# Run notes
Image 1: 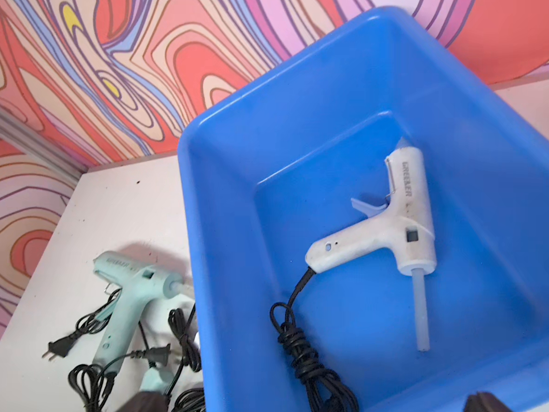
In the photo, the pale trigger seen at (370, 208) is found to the right of the gripper.
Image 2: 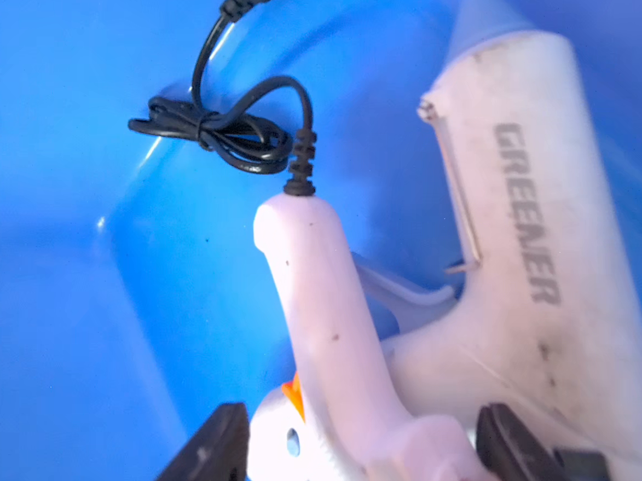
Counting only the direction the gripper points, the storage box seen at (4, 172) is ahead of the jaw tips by 4.8 in.
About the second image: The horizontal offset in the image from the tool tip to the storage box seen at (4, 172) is 7.8 in to the left.
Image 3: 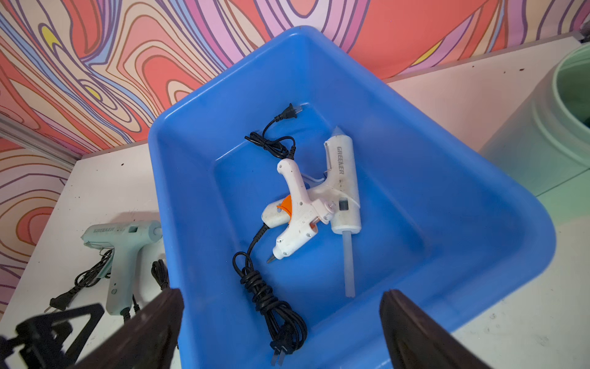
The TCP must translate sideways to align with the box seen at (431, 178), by 6.2 in to the right.
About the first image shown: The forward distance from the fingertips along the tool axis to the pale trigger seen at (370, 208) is 11.4 in.
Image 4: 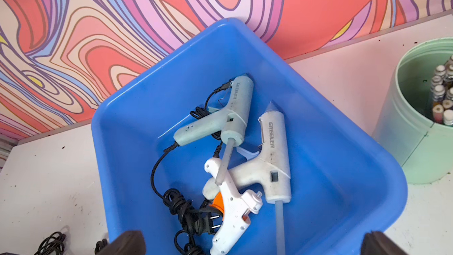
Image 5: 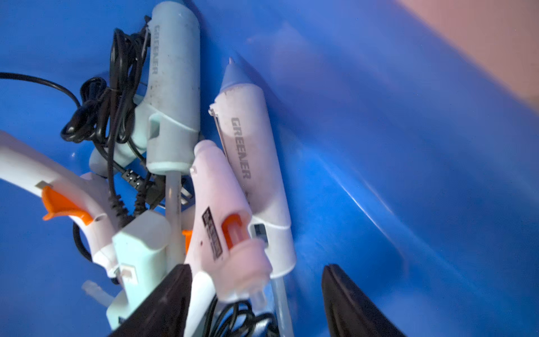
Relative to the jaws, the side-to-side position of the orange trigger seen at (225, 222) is 0.8 in to the left.
